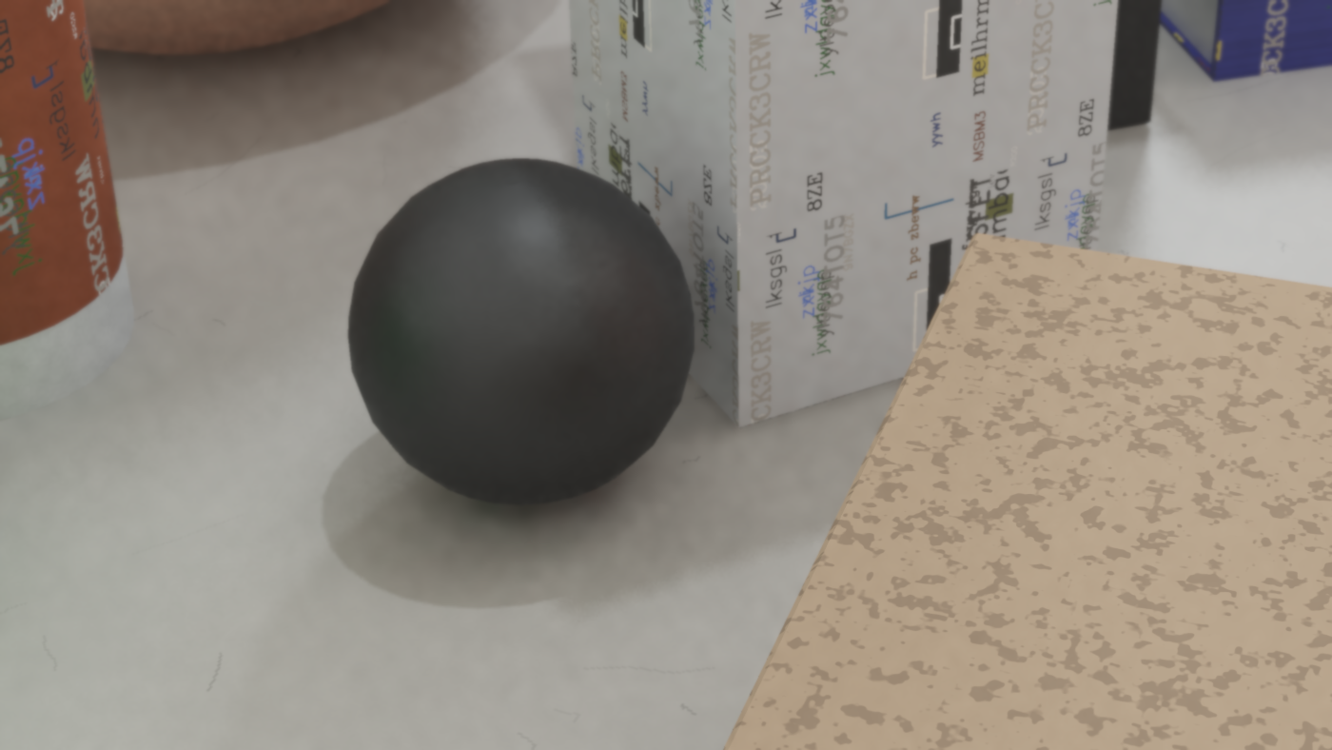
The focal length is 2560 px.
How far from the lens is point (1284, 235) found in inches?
19.48

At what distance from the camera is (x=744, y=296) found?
43.0cm

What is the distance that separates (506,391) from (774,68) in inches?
2.69

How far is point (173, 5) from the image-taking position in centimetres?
52.4

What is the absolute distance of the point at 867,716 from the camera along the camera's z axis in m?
0.26

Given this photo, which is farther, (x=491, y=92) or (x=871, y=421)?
(x=491, y=92)

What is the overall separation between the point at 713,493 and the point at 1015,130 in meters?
0.08

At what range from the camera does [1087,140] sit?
44.7cm

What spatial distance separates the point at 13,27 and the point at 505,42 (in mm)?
169

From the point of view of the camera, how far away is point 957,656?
0.27 metres

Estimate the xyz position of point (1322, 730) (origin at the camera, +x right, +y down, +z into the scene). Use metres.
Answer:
(0.066, 0.036, 0.256)

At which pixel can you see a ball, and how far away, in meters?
(520, 331), 0.392 meters

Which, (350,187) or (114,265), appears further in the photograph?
(350,187)

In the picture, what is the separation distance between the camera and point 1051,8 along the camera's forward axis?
16.88 inches

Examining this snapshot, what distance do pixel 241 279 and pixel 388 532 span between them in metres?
0.09

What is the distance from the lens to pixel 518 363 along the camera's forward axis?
15.44 inches

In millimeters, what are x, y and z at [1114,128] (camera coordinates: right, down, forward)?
(93, -51, 531)

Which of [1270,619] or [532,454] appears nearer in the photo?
[1270,619]
